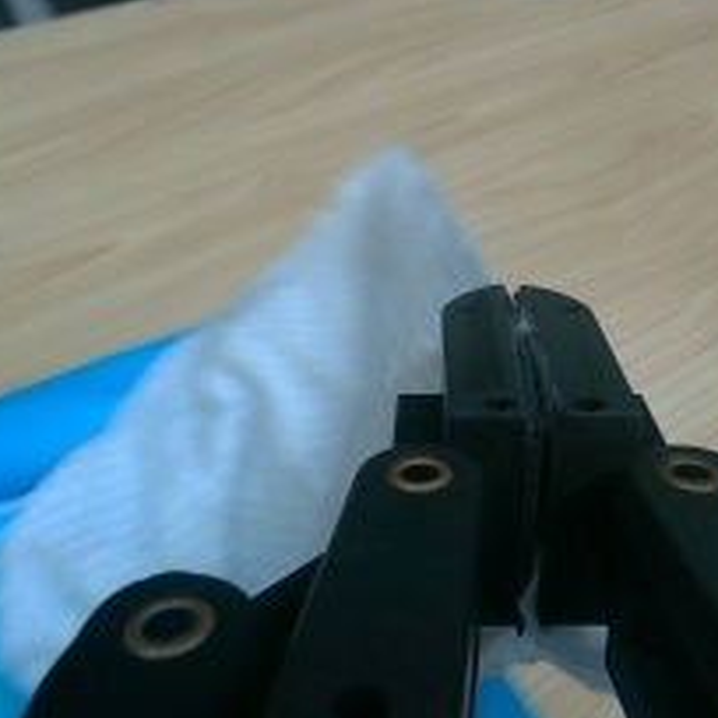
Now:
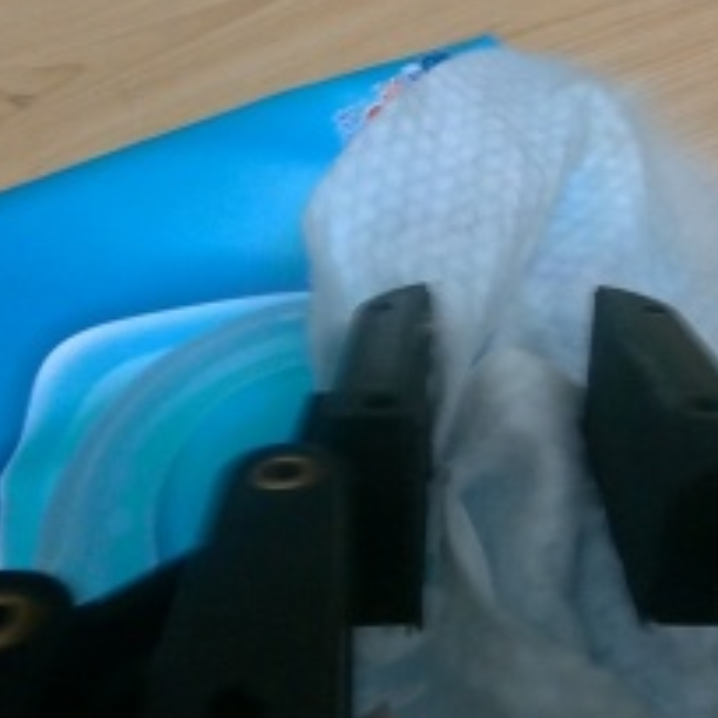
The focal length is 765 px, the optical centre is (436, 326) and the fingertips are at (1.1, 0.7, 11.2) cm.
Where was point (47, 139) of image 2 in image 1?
out of view
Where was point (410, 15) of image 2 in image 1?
[213, 268]
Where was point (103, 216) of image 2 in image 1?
out of view
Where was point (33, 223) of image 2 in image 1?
out of view
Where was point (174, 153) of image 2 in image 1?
[30, 404]
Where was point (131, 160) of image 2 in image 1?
out of view
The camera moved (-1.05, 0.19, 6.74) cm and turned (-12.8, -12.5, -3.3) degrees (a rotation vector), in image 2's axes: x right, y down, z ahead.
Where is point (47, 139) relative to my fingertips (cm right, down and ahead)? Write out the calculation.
Match in image 1: out of view, so can't triangulate
Depth: about 22.9 cm
Right of the camera = (x - centre x) * depth / focal length = (47 - 436) * 22.9 / 765 = -11.6 cm
Down from the camera = (y - centre y) * depth / focal length = (139 - 326) * 22.9 / 765 = -5.6 cm
Offset = (right, down, depth) - fingertips = (-11.6, -5.6, 22.9) - (1.1, 0.7, 11.2) = (-12.7, -6.3, 11.7) cm
Between the fingers? no
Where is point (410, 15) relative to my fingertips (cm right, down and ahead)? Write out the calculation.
Match in image 1: (213, 268)
Lens distortion: small
Corrected for the turn = (213, 268) rotated by (12.8, 12.5, 3.3) degrees = (389, 87)
Disparity in y = 87 - 15 = 72 px
Pixels from centre = 87 - 326 = -239 px
Depth = (focal length * move down - pixels from centre * move ahead) / disparity = (765 * 0.19 - (-239) * 6.74) / 72 = (145.35 - (-1610.86)) / 72 = 1756.21 / 72 = 24.4 cm
Right of the camera = (x - centre x) * depth / focal length = (410 - 436) * 24.4 / 765 = -0.8 cm
Down from the camera = (y - centre y) * depth / focal length = (15 - 326) * 24.4 / 765 = -9.9 cm
Offset = (right, down, depth) - fingertips = (-0.8, -9.9, 24.4) - (1.1, 0.7, 11.2) = (-1.9, -10.6, 13.2) cm
Between the fingers? no
